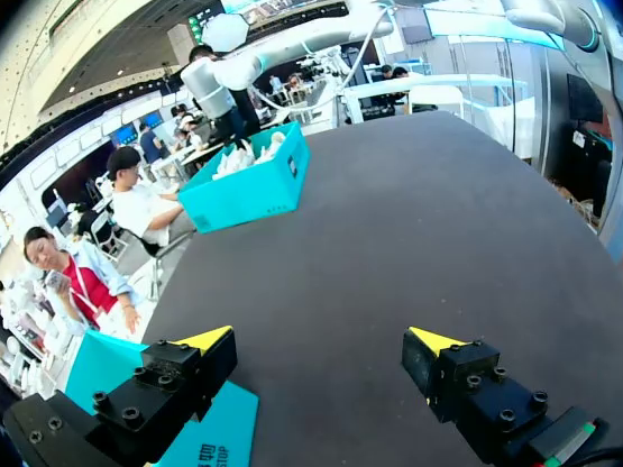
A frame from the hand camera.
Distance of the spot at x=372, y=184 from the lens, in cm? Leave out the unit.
55.1
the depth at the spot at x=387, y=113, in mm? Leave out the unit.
3056
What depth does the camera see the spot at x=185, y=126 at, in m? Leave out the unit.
3.225
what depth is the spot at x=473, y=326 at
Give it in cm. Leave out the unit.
23.0
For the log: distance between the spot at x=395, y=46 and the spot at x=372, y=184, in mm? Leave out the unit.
6846
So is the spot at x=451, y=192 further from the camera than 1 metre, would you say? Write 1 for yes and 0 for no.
0
